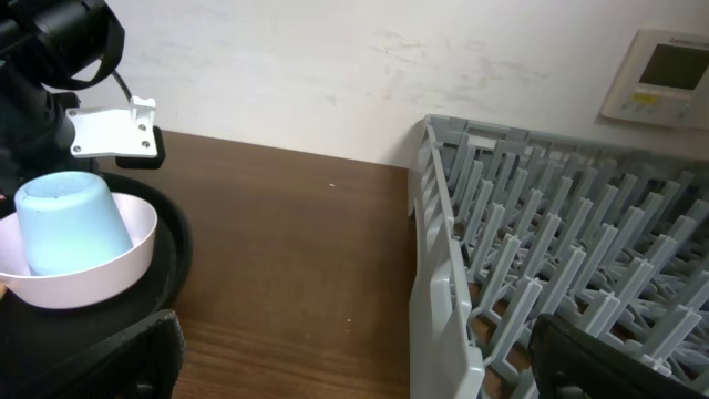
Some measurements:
**If air were blown at the white bowl at (74, 289) from the outside inward toward the photo's middle, which way would the white bowl at (74, 289) be pushed, right or left?
(1) left
(2) right**
2

**With the gripper at the image centre, which of its sides is less likely to bump the blue cup, right or left?
(1) left
(2) right**
2

**From the camera's view, which way, right or left, would the blue cup need to slide to meet the gripper?
(1) left
(2) right**
2

